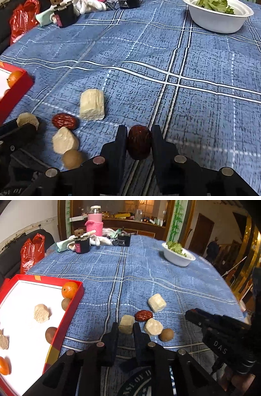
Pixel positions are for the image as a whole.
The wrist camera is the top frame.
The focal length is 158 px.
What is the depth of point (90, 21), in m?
0.347
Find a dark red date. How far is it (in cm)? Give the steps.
Location: (138, 142)
Edge pixels: (139, 124), (139, 160)
Span in the image = 160 - 124 = 36 px
Physical span ≈ 2.7 cm
Distance from the camera = focal length · physical span / span in the image = 158 · 2.7 / 36 = 11.9 cm
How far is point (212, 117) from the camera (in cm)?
14.9
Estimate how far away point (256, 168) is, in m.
0.103
